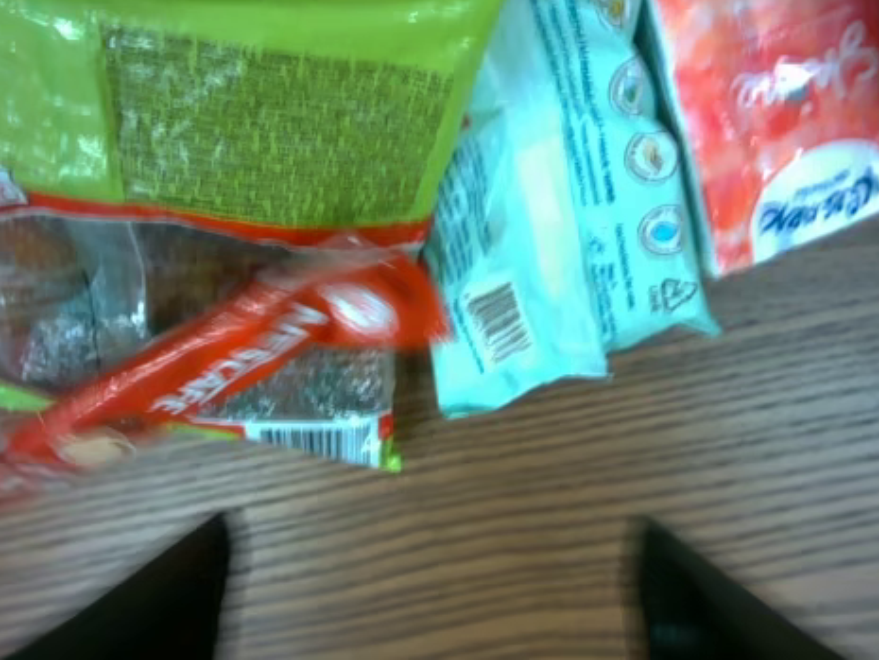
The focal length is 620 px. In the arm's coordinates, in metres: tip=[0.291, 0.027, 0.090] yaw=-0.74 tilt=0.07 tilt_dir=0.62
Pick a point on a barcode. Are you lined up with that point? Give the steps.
Barcode: at (496, 311)
Spot straight below the gripper: (429, 341)
Offset right in the picture ≈ 0.018 m
Offset up in the picture ≈ 0.008 m
Picture right, in the arm's axes = (cos(yaw), sin(yaw)) = (cos(-0.74), sin(-0.74)) = (0.738, -0.674)
Picture up, in the arm's axes = (-sin(yaw), cos(yaw)) = (0.674, 0.738)
Move = offset right × picture right + offset up × picture up = 0.018 × (0.738, -0.674) + 0.008 × (0.674, 0.738) = (0.019, -0.006) m
New position = tip + move = (0.291, 0.027) + (0.019, -0.006) = (0.310, 0.021) m
Distance to move = √(0.019² + (-0.006)²) = 0.01992 m
Lined up (within 0.02 m)? 0.01992 < 0.02, so yes
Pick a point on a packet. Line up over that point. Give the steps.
Packet: at (768, 46)
Spot straight below the gripper: (429, 341)
Offset right in the picture ≈ 0.072 m
Offset up in the picture ≈ 0.075 m
Picture right, in the arm's axes = (cos(yaw), sin(yaw)) = (cos(-0.74), sin(-0.74)) = (0.738, -0.674)
Picture up, in the arm's axes = (-sin(yaw), cos(yaw)) = (0.674, 0.738)
Move = offset right × picture right + offset up × picture up = 0.072 × (0.738, -0.674) + 0.075 × (0.674, 0.738) = (0.104, 0.007) m
New position = tip + move = (0.291, 0.027) + (0.104, 0.007) = (0.395, 0.034) m
Distance to move = √(0.104² + 0.007²) = 0.104 m
Lined up already (within 0.02 m)? 0.104 ≥ 0.02, so no
